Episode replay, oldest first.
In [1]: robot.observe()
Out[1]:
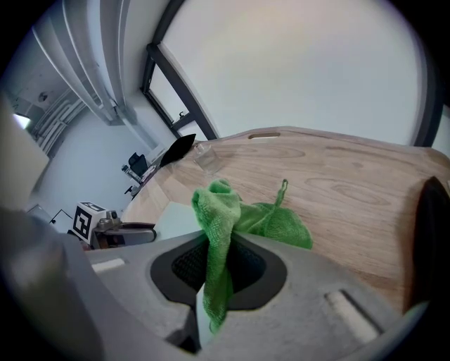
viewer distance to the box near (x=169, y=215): 201 mm
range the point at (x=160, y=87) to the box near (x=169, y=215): 1630 mm
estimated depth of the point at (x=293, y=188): 172 mm
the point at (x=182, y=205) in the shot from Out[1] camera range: 205 mm
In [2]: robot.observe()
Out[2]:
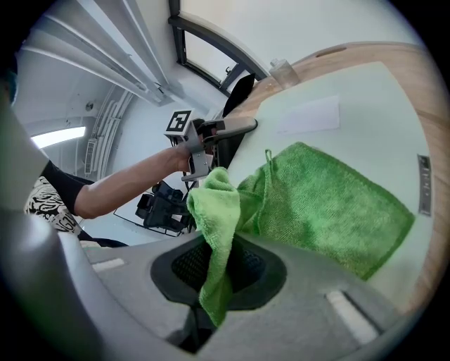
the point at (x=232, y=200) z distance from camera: 97 mm
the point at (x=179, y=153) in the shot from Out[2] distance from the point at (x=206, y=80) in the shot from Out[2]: 1972 mm
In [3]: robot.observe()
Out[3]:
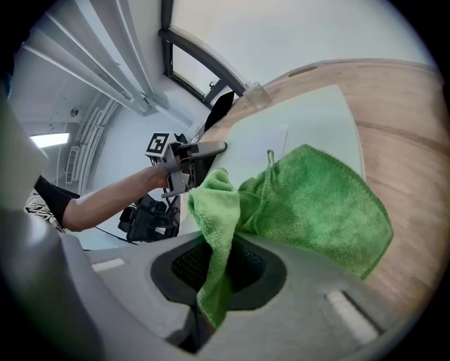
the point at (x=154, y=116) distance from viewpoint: 2041 mm
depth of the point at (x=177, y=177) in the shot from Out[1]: 456 mm
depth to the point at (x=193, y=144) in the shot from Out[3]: 219 mm
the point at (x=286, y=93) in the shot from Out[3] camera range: 248 mm
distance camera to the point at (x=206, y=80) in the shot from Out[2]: 1379 mm
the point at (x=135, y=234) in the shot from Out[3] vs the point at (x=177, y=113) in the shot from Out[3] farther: the point at (x=177, y=113) in the shot from Out[3]
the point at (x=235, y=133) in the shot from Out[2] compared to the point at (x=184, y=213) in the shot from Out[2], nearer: the point at (x=235, y=133) in the shot from Out[2]
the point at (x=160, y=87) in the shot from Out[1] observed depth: 988 mm
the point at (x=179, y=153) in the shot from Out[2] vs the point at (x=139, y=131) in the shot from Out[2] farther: the point at (x=139, y=131) in the shot from Out[2]
